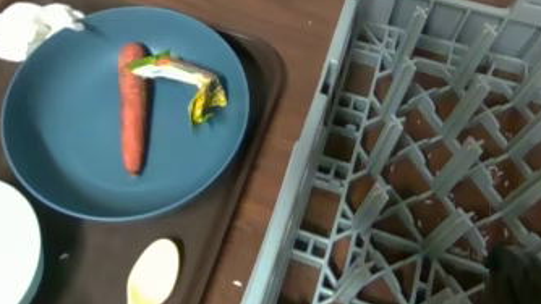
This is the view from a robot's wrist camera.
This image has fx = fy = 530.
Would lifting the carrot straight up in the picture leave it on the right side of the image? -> No.
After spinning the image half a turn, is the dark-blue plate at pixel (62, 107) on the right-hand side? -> Yes.
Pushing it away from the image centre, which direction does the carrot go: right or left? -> Left.
